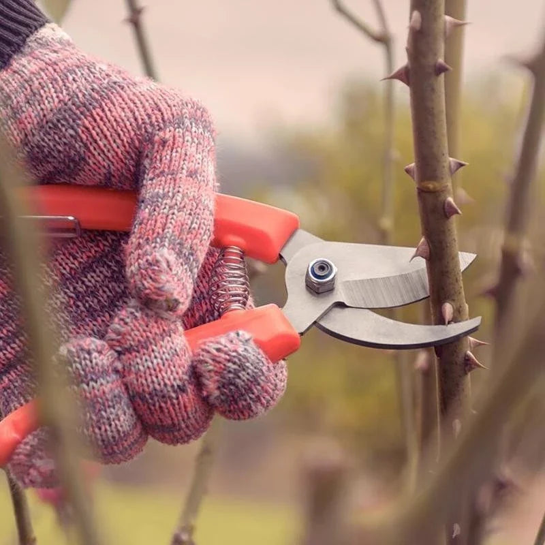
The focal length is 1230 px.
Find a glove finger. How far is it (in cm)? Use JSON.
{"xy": [174, 206], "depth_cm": 47.2}
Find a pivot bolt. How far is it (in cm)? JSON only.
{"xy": [321, 275], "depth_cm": 51.0}
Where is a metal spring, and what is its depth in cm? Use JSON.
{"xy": [229, 281], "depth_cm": 50.3}
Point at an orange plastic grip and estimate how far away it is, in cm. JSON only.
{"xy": [121, 206], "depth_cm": 49.8}
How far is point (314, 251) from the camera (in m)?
0.521
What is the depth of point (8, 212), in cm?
31.4
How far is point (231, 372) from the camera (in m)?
0.465
